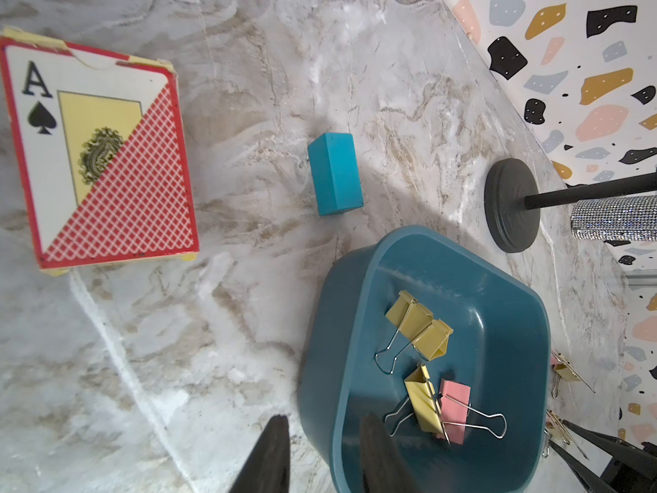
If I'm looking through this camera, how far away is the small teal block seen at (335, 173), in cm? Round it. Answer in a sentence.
Measured from the camera, the small teal block seen at (335, 173) is 20 cm away.
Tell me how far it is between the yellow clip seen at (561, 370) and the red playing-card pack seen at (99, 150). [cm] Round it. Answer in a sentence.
The actual distance between the yellow clip seen at (561, 370) and the red playing-card pack seen at (99, 150) is close to 58 cm.
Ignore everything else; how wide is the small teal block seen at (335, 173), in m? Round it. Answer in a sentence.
Width-wise, the small teal block seen at (335, 173) comes in at 0.03 m.
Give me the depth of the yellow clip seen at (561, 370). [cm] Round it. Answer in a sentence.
The yellow clip seen at (561, 370) appears at a camera distance of 43 cm.
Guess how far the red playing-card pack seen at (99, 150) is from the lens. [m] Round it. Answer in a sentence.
In this image, the depth of the red playing-card pack seen at (99, 150) is roughly 0.13 m.
